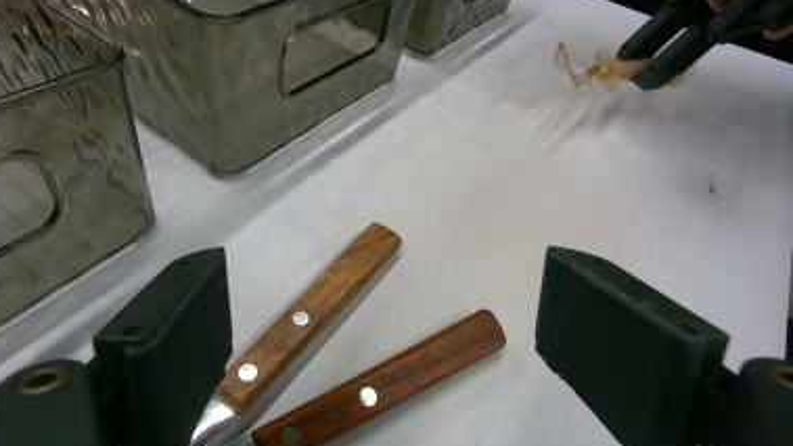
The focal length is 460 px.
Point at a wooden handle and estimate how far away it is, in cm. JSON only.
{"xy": [471, 340], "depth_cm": 16.7}
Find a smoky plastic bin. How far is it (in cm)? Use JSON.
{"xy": [28, 191], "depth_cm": 18.8}
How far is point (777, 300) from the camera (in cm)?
21.9
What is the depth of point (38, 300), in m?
0.158
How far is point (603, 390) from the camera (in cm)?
8.1
